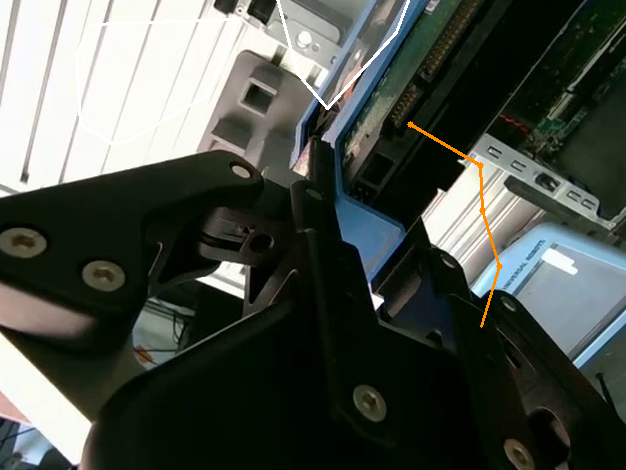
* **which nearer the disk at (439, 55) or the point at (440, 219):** disk at (439, 55)
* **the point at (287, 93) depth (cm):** 45.2
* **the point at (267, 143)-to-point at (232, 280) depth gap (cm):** 14.6
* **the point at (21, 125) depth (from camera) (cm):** 48.6
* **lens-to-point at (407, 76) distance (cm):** 12.5
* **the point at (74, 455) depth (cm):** 6.7
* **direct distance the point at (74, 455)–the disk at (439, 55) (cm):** 11.8
